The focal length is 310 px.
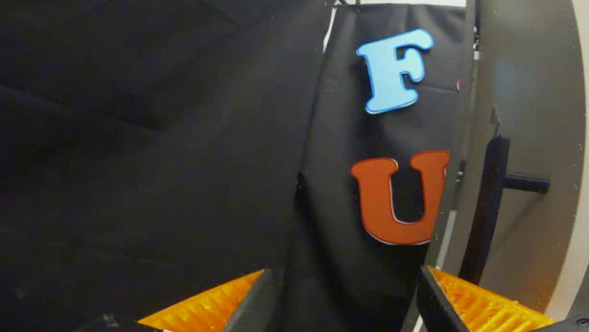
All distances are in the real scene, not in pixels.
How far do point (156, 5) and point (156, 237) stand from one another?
58.1 centimetres

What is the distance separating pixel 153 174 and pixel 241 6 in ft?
1.719

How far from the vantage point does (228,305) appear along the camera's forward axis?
0.115 m

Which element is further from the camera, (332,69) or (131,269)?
(332,69)

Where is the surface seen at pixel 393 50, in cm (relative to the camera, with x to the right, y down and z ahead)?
(31.7, -43.1, 90.0)

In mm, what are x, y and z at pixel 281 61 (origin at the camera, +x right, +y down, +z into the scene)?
(-47, -349, 869)

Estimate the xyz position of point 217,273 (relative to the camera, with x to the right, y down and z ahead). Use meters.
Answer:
(-0.224, 0.340, 0.791)

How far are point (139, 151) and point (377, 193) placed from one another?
65.5cm

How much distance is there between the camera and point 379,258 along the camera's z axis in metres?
0.877

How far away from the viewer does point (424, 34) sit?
851 millimetres

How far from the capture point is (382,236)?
2.850 ft

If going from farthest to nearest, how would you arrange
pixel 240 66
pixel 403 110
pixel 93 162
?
pixel 403 110
pixel 240 66
pixel 93 162

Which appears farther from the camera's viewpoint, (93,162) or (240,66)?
(240,66)

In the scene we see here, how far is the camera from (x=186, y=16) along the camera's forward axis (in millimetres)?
597

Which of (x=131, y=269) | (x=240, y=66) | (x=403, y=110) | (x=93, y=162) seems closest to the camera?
(x=93, y=162)

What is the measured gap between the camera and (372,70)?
3.054ft

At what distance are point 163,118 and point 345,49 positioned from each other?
682 millimetres

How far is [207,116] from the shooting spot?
2.335ft

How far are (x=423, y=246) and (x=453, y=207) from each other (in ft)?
1.954

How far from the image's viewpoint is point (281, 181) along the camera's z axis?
94.6cm

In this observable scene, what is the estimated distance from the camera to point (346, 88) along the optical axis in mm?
964

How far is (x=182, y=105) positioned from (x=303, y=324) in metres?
0.873

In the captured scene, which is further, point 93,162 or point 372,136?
point 372,136
